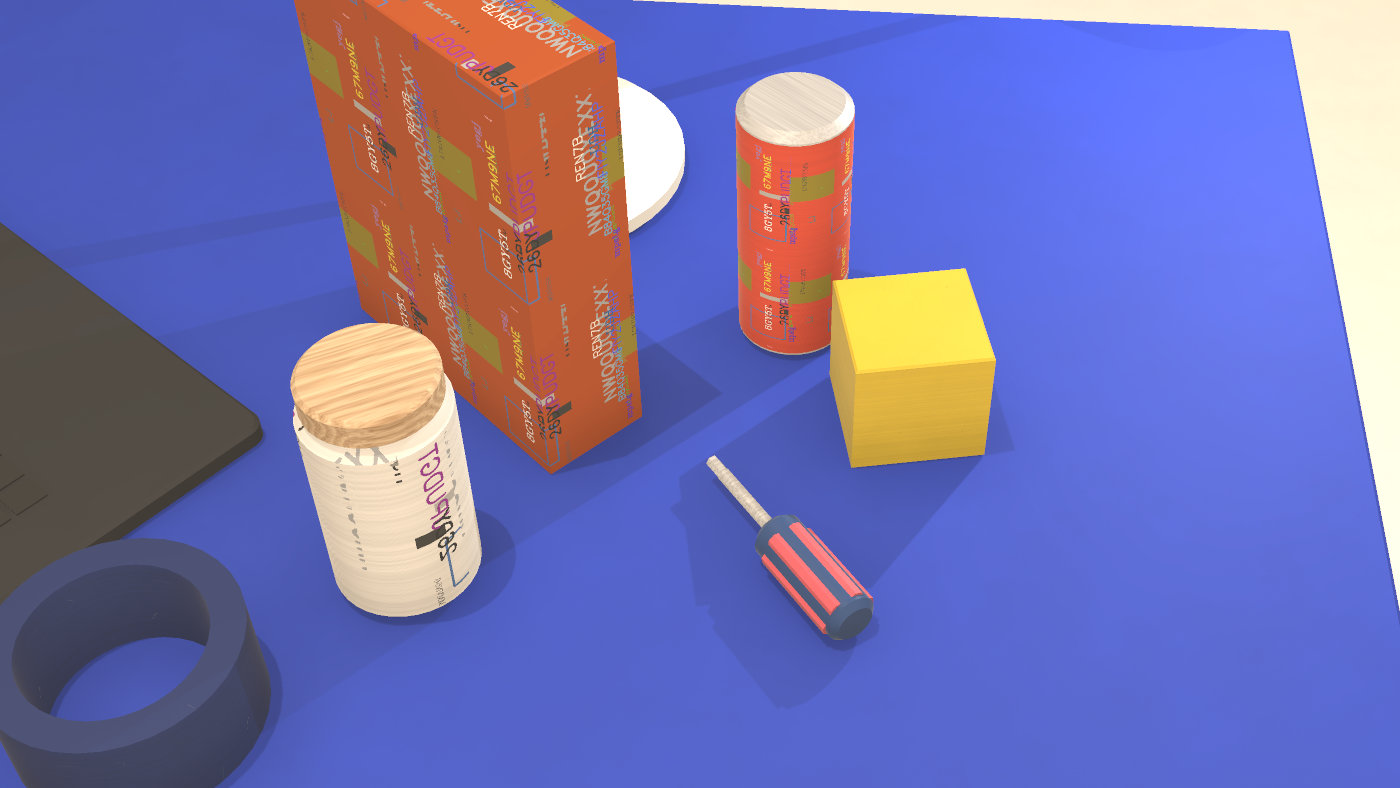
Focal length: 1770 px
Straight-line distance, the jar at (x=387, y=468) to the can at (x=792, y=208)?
roughly 8.9 inches
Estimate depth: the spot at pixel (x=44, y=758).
roughly 25.9 inches
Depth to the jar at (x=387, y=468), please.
roughly 26.9 inches
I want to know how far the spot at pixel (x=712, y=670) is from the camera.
roughly 28.7 inches
